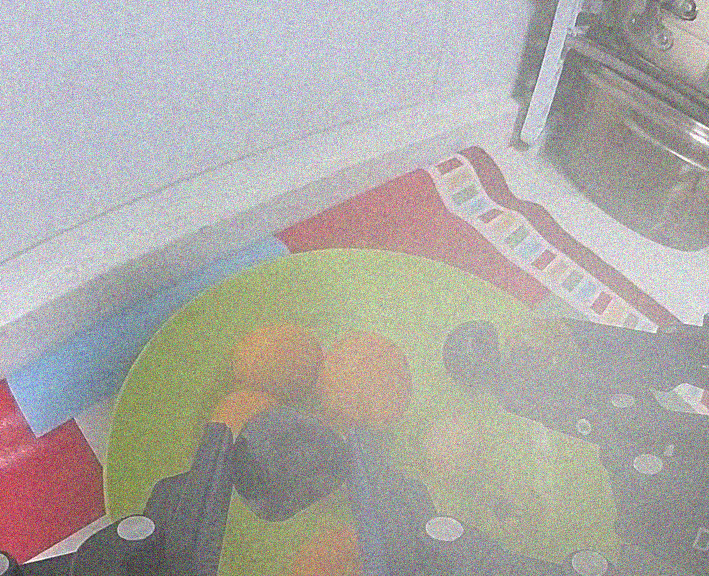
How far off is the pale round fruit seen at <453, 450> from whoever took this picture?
0.179 m
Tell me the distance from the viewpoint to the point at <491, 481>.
0.191 m
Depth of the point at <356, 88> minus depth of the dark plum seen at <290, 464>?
0.168 m
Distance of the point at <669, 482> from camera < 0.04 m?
no
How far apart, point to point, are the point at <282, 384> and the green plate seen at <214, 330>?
0.045 m
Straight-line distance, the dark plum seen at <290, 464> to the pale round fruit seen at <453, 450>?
0.095 m
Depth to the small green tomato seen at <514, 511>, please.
0.158 m
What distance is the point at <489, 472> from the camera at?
0.194 m
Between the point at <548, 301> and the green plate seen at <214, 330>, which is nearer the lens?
the green plate seen at <214, 330>
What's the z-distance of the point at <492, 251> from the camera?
0.310 m
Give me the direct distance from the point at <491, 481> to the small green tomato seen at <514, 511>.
0.033 m
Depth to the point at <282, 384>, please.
0.190 m
